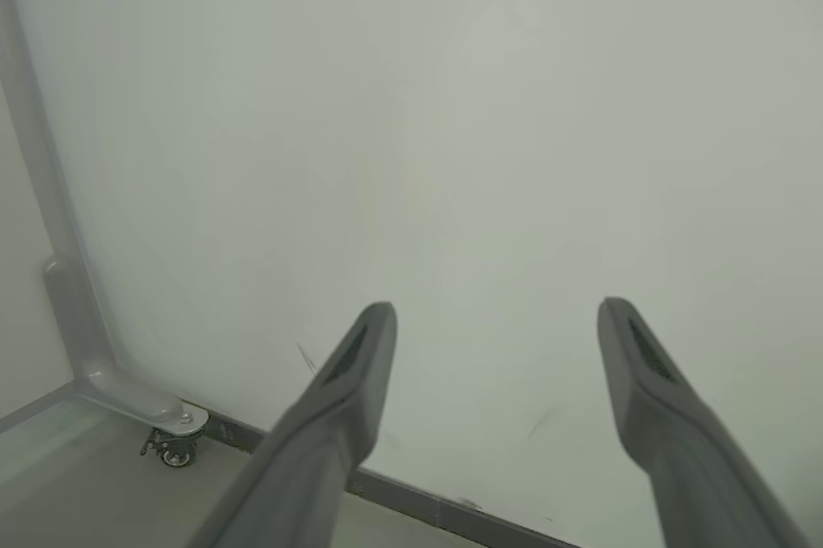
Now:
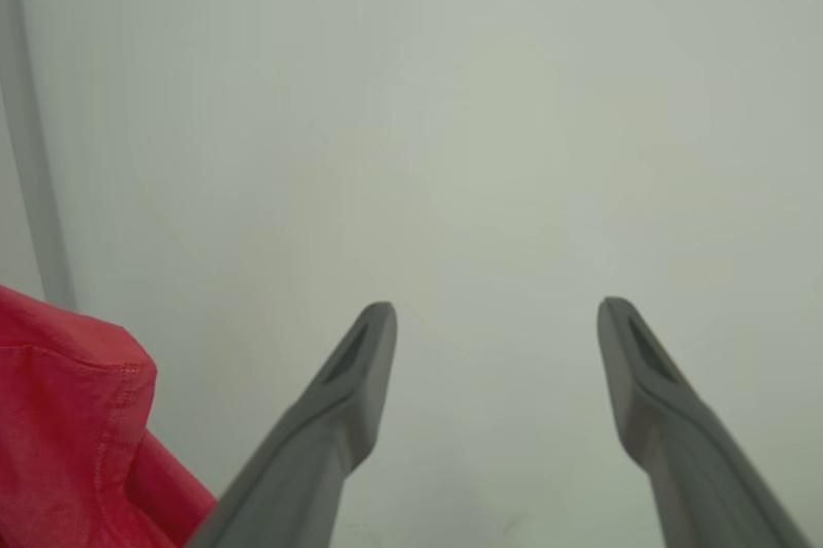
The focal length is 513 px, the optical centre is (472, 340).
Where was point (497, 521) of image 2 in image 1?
[525, 420]
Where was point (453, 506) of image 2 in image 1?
[476, 402]
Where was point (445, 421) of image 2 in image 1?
[469, 305]
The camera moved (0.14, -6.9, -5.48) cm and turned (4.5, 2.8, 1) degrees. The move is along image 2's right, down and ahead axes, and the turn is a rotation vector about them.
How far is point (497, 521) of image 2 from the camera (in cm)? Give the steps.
Same point in image 1: (525, 420)
Lens distortion: small
Without the rotation = (525, 420) rotated by (-4.5, -2.8, -1) degrees = (502, 461)
Disparity in y = 461 - 521 = -60 px
Pixels from centre = 461 - 340 = 121 px
Depth = (focal length * move down - pixels from centre * move ahead) / disparity = (513 * (-6.9) - 121 * (-5.48)) / (-60) = (-3539.7 - (-663.08)) / (-60) = -2876.62 / (-60) = 47.9 cm
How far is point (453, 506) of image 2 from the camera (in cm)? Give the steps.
Same point in image 1: (476, 402)
Lens distortion: small
Without the rotation = (476, 402) rotated by (-4.5, -2.8, -1) degrees = (452, 444)
Disparity in y = 444 - 506 = -62 px
Pixels from centre = 444 - 340 = 104 px
Depth = (focal length * move down - pixels from centre * move ahead) / disparity = (513 * (-6.9) - 104 * (-5.48)) / (-62) = (-3539.7 - (-569.92)) / (-62) = -2969.78 / (-62) = 47.9 cm
